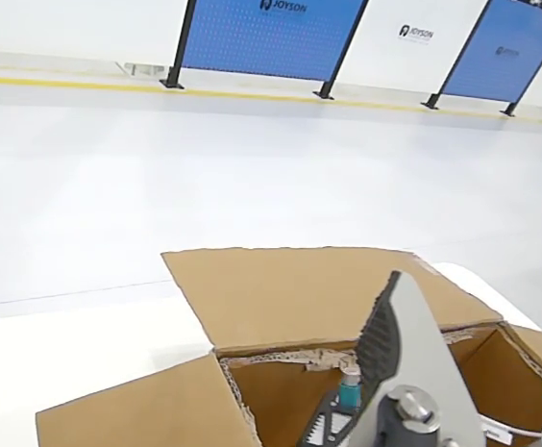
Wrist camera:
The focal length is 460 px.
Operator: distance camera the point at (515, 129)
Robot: Depth: 521.0 centimeters.
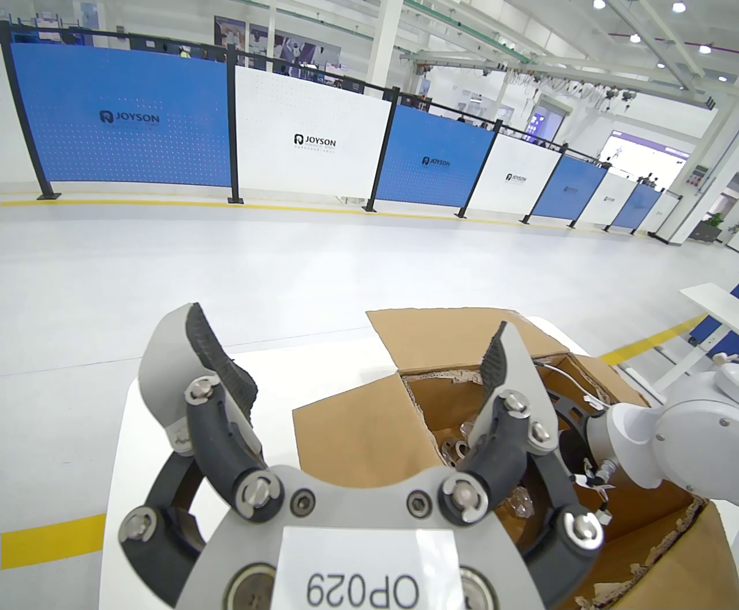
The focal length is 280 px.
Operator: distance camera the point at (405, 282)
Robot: Depth: 210.0 centimeters.
